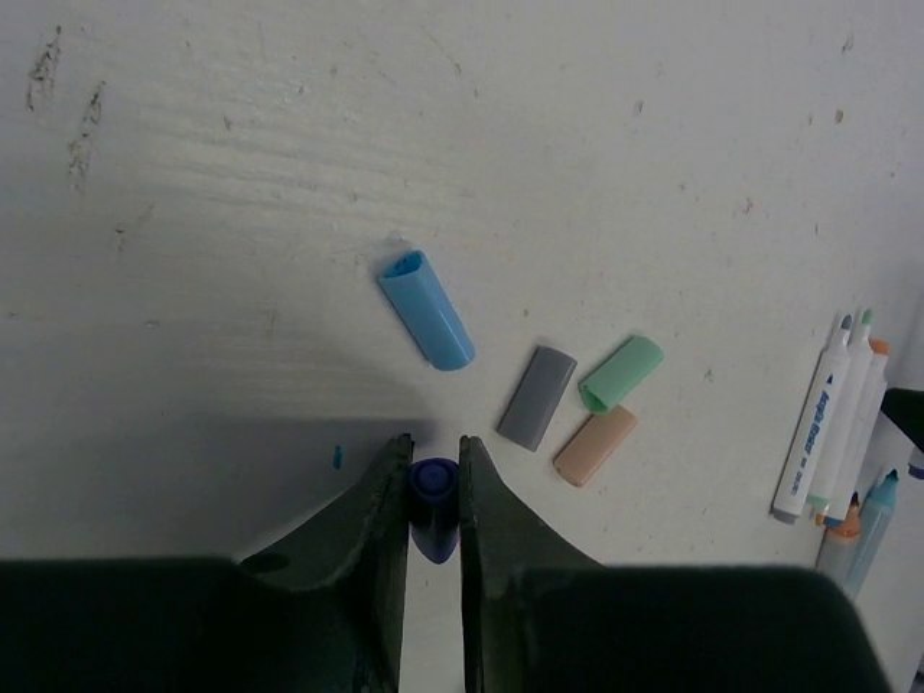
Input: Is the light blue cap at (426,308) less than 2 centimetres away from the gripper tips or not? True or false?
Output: false
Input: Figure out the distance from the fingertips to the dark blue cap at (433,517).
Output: Measured at the fingertips, my distance to the dark blue cap at (433,517) is 2.7 centimetres.
